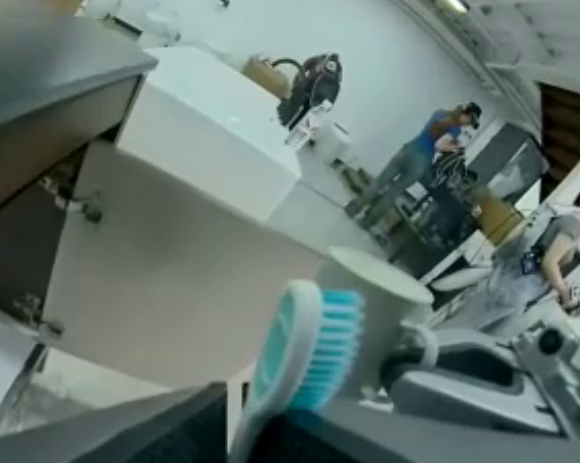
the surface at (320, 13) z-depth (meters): 3.70
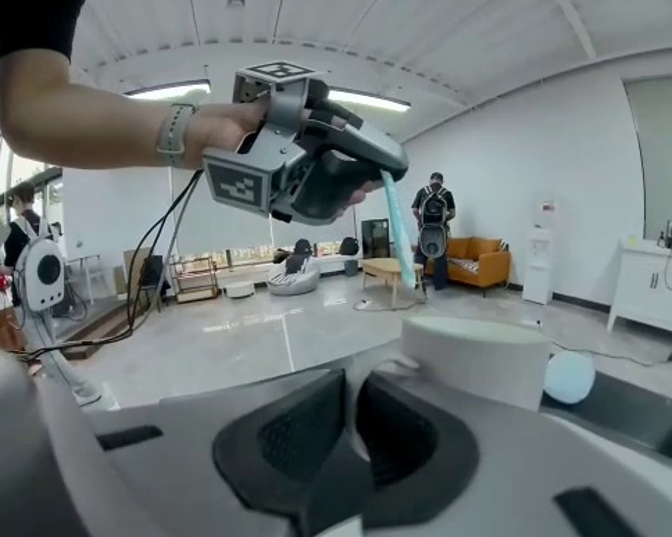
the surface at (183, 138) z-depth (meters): 0.15
